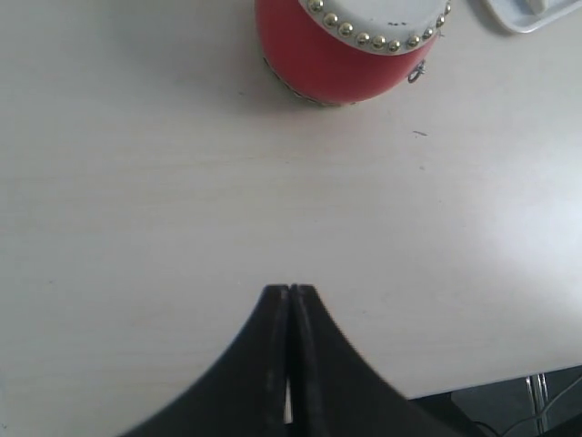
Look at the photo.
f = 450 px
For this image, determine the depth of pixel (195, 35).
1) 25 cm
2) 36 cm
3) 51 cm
2)
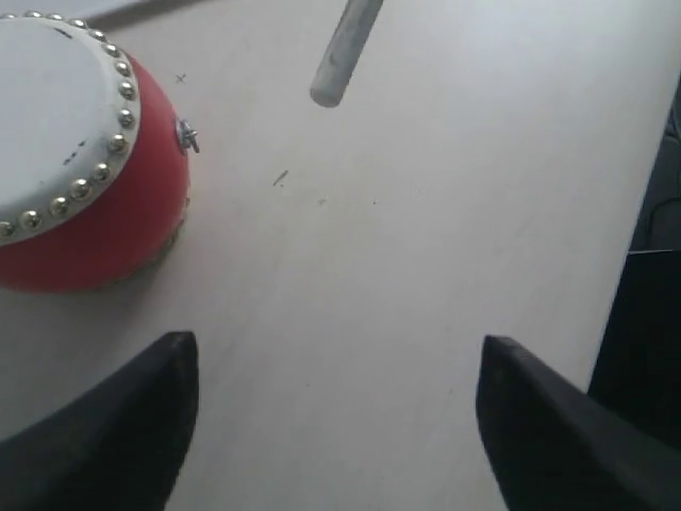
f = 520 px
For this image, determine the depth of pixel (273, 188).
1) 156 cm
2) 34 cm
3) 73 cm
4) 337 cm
2)
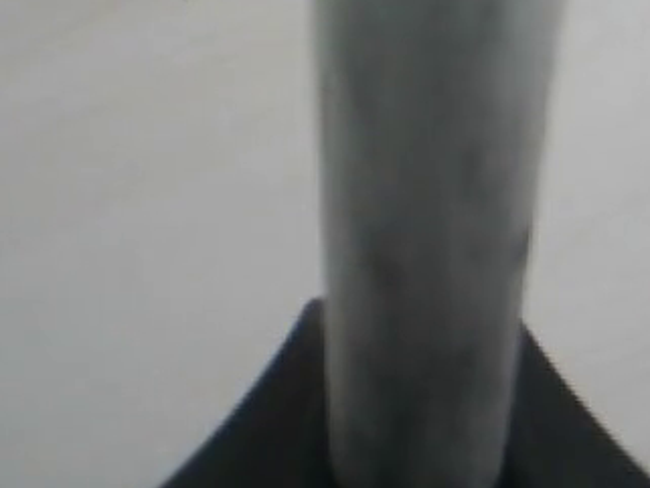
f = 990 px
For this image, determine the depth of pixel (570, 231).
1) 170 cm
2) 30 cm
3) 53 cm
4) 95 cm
2)
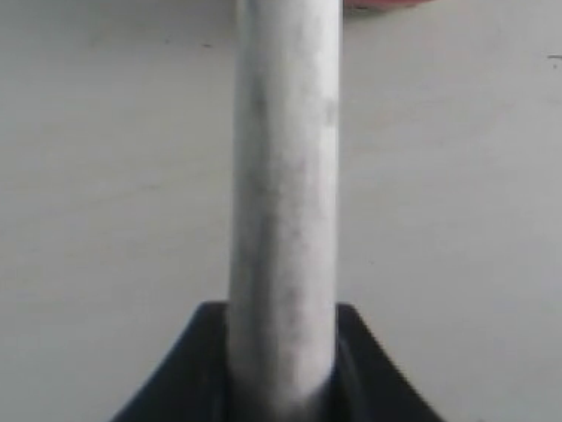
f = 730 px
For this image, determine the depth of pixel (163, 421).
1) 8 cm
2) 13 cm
1)
